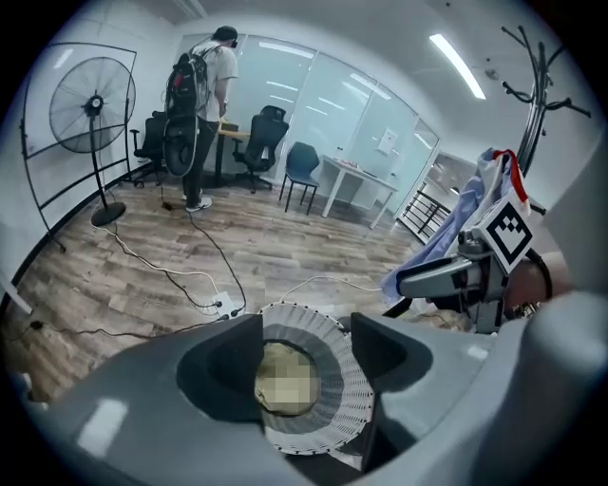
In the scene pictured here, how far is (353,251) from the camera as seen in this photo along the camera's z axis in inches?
60.71

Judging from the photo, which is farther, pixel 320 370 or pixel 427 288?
pixel 320 370

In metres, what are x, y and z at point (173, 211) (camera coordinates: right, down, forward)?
(-1.272, -0.330, 1.068)

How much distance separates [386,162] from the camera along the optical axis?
241.0cm

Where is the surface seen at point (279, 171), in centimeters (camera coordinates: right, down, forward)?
(-45.4, -130.4, 232.6)

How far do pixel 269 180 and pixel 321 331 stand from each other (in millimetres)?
2530

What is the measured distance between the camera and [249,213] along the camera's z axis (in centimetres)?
145.4

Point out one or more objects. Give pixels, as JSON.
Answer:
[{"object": "floor fan", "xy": [90, 109]}, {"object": "backpack", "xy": [181, 90]}, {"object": "basket", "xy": [351, 381]}]

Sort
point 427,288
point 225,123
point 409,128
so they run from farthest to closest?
point 409,128, point 225,123, point 427,288

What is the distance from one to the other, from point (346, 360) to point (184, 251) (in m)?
1.137

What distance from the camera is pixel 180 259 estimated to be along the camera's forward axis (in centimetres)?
77.8

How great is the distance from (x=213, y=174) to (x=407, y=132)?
364.9 centimetres

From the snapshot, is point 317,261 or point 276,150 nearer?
point 317,261

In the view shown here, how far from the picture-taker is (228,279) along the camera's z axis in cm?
81.9

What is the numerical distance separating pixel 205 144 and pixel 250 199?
2.892 feet

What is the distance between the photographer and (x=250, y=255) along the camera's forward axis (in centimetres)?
102.9

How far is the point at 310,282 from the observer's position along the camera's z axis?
1.028m

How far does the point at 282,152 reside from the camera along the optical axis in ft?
6.939
